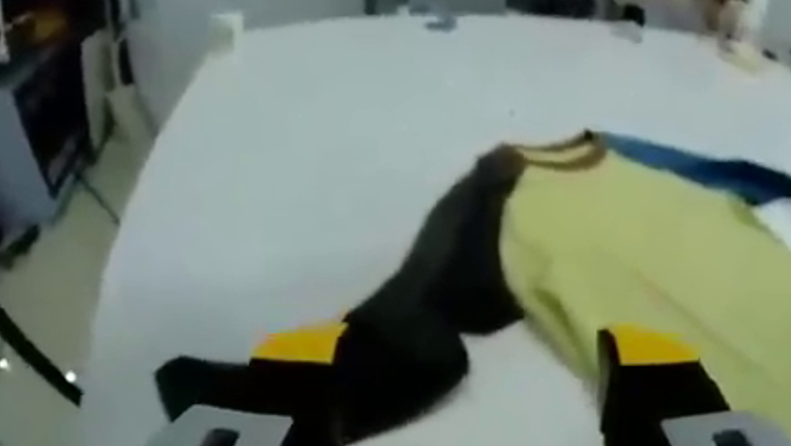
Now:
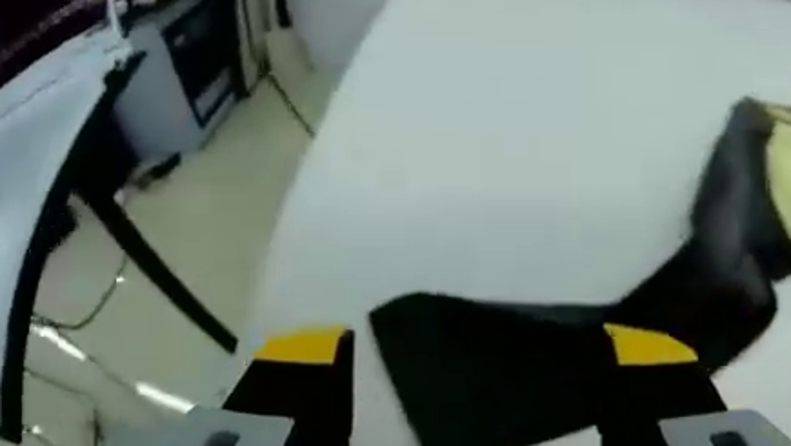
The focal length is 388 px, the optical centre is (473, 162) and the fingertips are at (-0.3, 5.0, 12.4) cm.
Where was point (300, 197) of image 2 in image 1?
[111, 282]
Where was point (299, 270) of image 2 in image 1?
[111, 345]
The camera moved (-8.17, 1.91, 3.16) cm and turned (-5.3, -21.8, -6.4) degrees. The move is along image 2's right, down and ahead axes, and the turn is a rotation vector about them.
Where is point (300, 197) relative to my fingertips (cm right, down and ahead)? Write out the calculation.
Same point in image 1: (111, 282)
Lens distortion: too large to triangulate
Depth by eye ~ 30.5 cm
Right of the camera ~ -14.6 cm
Down from the camera ~ 2.9 cm
From the fingertips = (right, down, depth) - fingertips = (-14.6, 2.9, 30.5) - (-0.3, 5.0, 12.4) = (-14.3, -2.1, 18.1) cm
Would closing now pinch that exact spot? no
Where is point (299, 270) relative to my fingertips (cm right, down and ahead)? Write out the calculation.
Same point in image 1: (111, 345)
Lens distortion: too large to triangulate
Depth by eye ~ 24.1 cm
Right of the camera ~ -12.0 cm
Down from the camera ~ 7.4 cm
From the fingertips = (right, down, depth) - fingertips = (-12.0, 7.4, 24.1) - (-0.3, 5.0, 12.4) = (-11.7, 2.4, 11.7) cm
Would closing now pinch that exact spot? no
